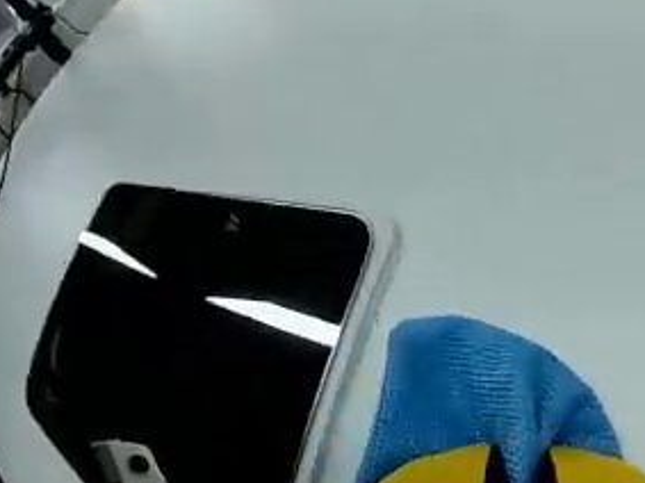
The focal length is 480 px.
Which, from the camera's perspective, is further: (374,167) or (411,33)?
(411,33)

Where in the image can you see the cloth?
(482,377)

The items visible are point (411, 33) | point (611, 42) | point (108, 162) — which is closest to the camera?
point (611, 42)

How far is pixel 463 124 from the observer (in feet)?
0.59

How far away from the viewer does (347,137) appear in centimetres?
20.8

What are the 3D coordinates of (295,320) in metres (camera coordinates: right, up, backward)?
(-0.010, -0.027, -0.165)

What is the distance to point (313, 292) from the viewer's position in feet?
0.55

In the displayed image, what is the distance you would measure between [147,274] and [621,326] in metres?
0.20

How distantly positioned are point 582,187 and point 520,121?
0.132ft

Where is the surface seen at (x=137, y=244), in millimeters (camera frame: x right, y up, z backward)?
(-101, -2, -244)

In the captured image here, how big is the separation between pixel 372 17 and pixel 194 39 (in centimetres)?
18.6

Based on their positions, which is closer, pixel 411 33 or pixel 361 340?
pixel 361 340

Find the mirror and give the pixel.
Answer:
(194, 340)

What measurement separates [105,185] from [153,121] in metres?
0.06

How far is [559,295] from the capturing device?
0.13 metres

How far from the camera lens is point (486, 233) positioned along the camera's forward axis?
0.15 meters

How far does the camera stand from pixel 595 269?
0.13m

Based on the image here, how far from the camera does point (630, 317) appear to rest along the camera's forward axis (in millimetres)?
114

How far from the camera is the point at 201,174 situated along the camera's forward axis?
0.25 meters
